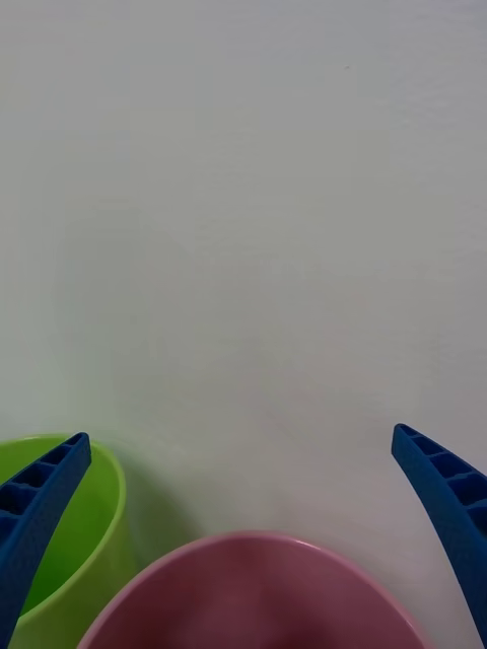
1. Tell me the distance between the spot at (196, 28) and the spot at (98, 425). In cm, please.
29.4cm
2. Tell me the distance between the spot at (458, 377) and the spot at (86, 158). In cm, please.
25.0cm
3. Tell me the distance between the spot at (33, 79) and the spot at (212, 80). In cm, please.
12.7cm
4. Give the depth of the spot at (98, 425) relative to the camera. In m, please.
0.343m
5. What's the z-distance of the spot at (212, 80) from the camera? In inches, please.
8.0in
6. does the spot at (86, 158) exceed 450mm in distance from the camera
No
